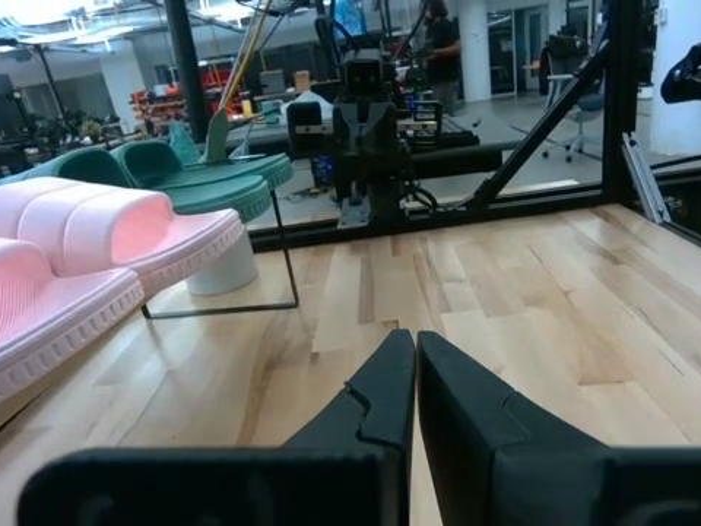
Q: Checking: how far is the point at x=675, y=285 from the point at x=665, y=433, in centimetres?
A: 18.8
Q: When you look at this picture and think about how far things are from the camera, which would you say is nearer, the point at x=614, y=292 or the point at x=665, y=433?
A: point at x=665, y=433
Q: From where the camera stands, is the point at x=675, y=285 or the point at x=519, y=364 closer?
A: point at x=519, y=364
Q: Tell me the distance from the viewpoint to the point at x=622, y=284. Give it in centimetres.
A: 42.3
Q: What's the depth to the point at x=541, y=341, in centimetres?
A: 37.0
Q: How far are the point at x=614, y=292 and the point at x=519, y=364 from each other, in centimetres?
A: 13.6
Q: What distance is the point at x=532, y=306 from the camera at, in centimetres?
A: 41.5
